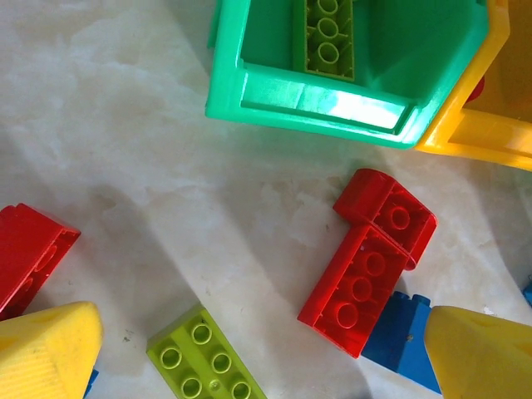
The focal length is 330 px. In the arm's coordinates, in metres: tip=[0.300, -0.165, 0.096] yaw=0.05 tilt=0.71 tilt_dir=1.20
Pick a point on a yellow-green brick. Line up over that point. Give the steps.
Yellow-green brick: at (203, 366)
Where the gripper would land: (209, 294)
Gap right in the image ~ -0.005 m
Gap up in the image ~ -0.030 m
Image right, in the arm's axes = (cos(yaw), sin(yaw)) = (cos(0.05), sin(0.05)) = (0.999, 0.050)
Image up, in the arm's axes = (-sin(yaw), cos(yaw)) = (-0.050, 0.999)
Move = gap right * image right + gap up * image up = -0.005 * (0.999, 0.050) + (-0.030) * (-0.050, 0.999) = (-0.003, -0.030) m
New position = tip + move = (0.300, -0.165) + (-0.003, -0.030) = (0.297, -0.195) m
Distance to move = sqrt((-0.003)**2 + (-0.030)**2) = 0.030 m
Lined up to begin with (within 0.02 m)? 0.030 >= 0.02, so no
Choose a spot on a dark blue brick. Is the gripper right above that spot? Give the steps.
Dark blue brick: at (400, 342)
Where the gripper would land: (209, 294)
Gap right in the image ~ 0.095 m
Gap up in the image ~ -0.025 m
Image right, in the arm's axes = (cos(yaw), sin(yaw)) = (cos(0.05), sin(0.05)) = (0.999, 0.050)
Image up, in the arm's axes = (-sin(yaw), cos(yaw)) = (-0.050, 0.999)
Move = gap right * image right + gap up * image up = 0.095 * (0.999, 0.050) + (-0.025) * (-0.050, 0.999) = (0.096, -0.020) m
New position = tip + move = (0.300, -0.165) + (0.096, -0.020) = (0.396, -0.185) m
Distance to move = sqrt(0.096**2 + (-0.020)**2) = 0.098 m
Lined up (within 0.02 m)? 0.098 >= 0.02, so no
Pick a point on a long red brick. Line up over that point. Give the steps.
Long red brick: at (354, 291)
Where the gripper would land: (209, 294)
Gap right in the image ~ 0.074 m
Gap up in the image ~ 0.001 m
Image right, in the arm's axes = (cos(yaw), sin(yaw)) = (cos(0.05), sin(0.05)) = (0.999, 0.050)
Image up, in the arm's axes = (-sin(yaw), cos(yaw)) = (-0.050, 0.999)
Move = gap right * image right + gap up * image up = 0.074 * (0.999, 0.050) + 0.001 * (-0.050, 0.999) = (0.074, 0.005) m
New position = tip + move = (0.300, -0.165) + (0.074, 0.005) = (0.374, -0.160) m
Distance to move = sqrt(0.074**2 + 0.005**2) = 0.074 m
Lined up to begin with (within 0.02 m)? 0.074 >= 0.02, so no
